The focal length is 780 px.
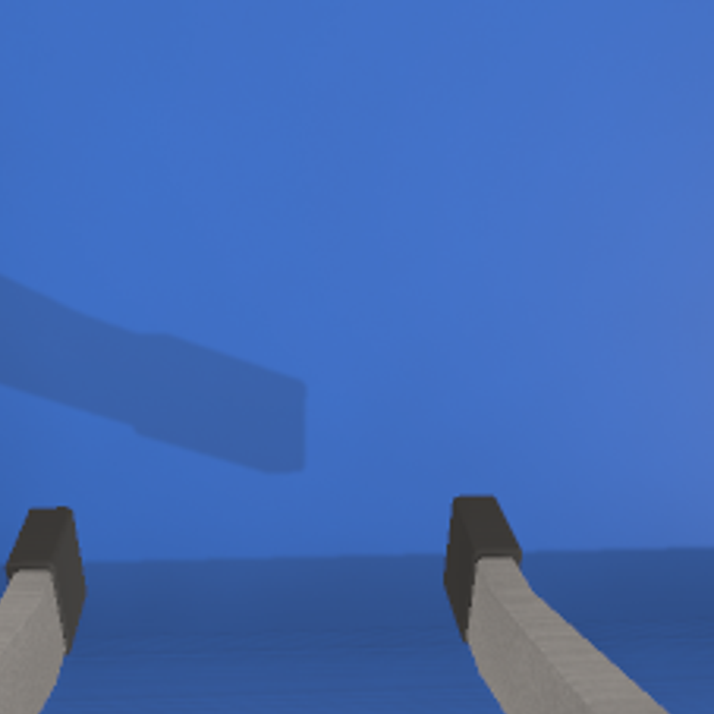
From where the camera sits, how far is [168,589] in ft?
0.54

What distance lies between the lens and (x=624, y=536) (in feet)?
0.58

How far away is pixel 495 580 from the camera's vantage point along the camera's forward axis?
0.12 m

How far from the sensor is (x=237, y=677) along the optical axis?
0.16 meters

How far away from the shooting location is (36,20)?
118 mm

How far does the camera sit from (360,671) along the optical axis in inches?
6.51

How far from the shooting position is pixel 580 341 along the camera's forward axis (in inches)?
6.12

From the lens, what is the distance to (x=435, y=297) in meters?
0.15
